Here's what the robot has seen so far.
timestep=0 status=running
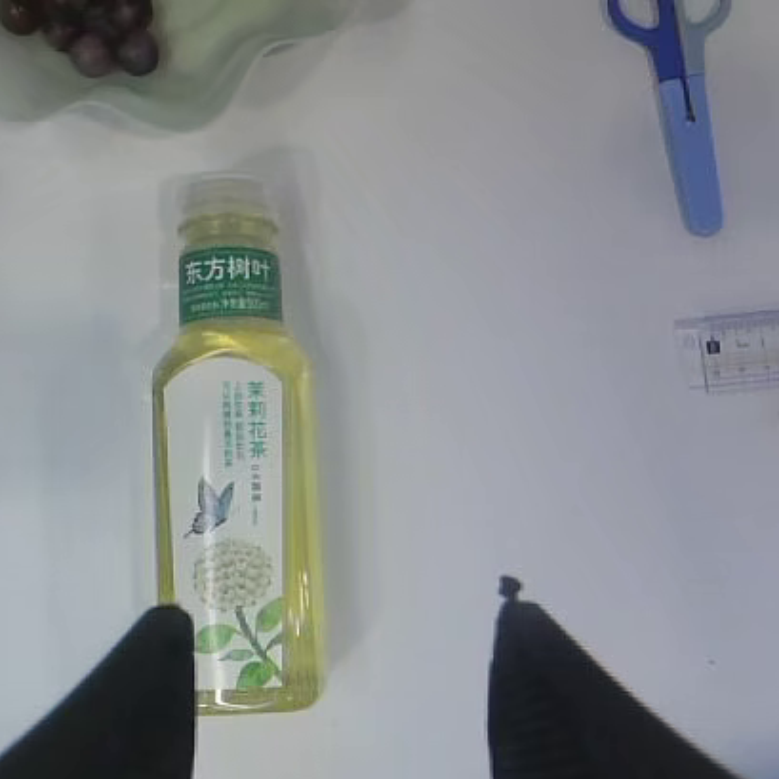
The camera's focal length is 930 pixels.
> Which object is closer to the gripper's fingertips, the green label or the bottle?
bottle
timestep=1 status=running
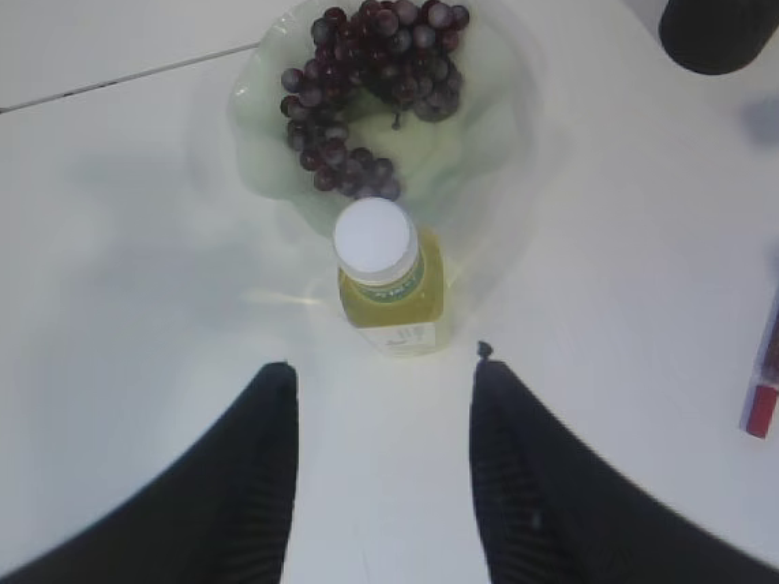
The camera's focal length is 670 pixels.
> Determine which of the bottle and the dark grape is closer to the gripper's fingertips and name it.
bottle
